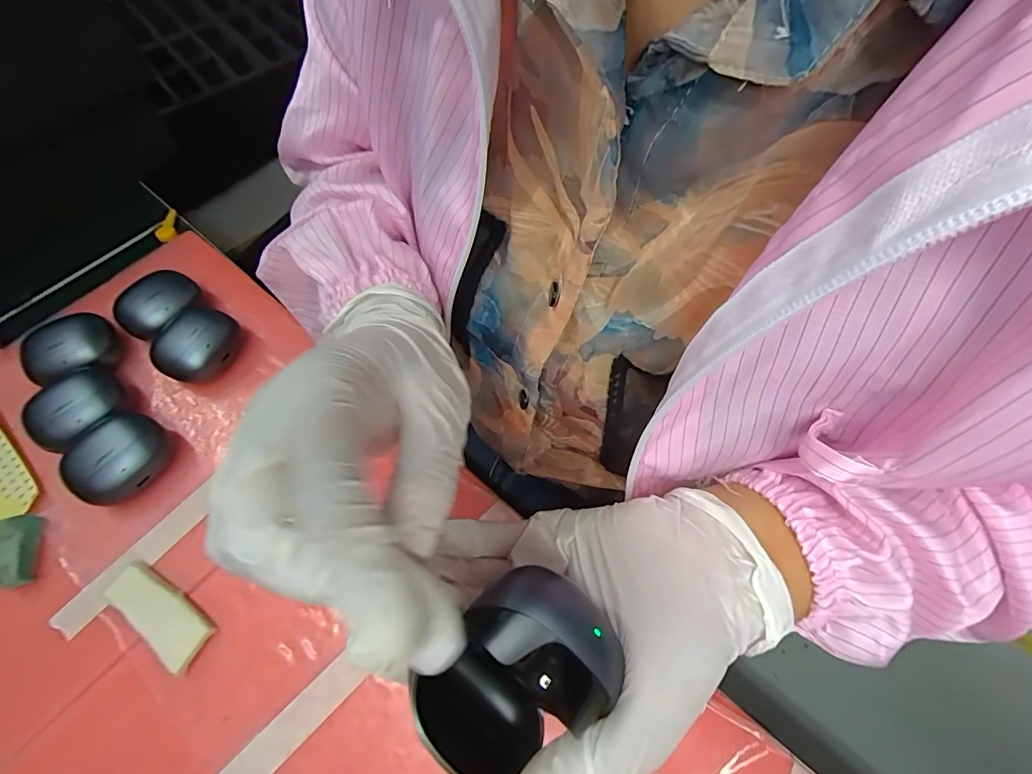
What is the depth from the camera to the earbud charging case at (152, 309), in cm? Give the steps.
Edges: (122, 328), (188, 277)
Actual span parallel to the image plane ≈ 6.3 cm
Span in the image = √((188 − 122)² + (328 − 277)²) = 83 px
Focal length ≈ 450 px
Depth = focal length × actual span ÷ span in the image = 450 × 6.3 ÷ 83 = 34.2 cm
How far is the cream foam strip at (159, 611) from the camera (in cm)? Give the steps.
Edges: (118, 575), (197, 653)
Actual span parallel to the image plane ≈ 6.4 cm
Span in the image = √((197 − 118)² + (653 − 575)²) = 111 px
Depth = focal length × actual span ÷ span in the image = 450 × 6.4 ÷ 111 = 25.9 cm
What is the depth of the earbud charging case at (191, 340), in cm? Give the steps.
Edges: (167, 376), (229, 315)
Actual span parallel to the image plane ≈ 6.2 cm
Span in the image = √((229 − 167)² + (376 − 315)²) = 87 px
Depth = focal length × actual span ÷ span in the image = 450 × 6.2 ÷ 87 = 32.1 cm
